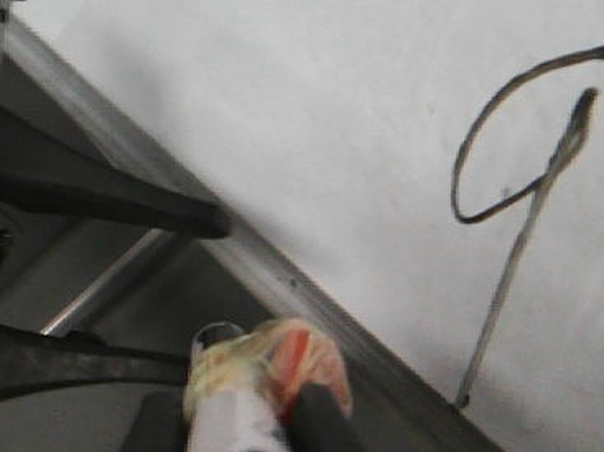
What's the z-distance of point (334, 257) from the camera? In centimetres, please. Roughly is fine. 25 centimetres or so.
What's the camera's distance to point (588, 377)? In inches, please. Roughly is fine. It's 8 inches away.
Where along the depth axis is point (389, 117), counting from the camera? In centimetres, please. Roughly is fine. Approximately 23 centimetres.
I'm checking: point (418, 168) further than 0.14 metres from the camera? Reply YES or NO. YES.
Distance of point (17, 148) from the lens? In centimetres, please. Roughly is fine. Close to 19 centimetres.
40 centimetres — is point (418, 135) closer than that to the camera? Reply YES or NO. YES.
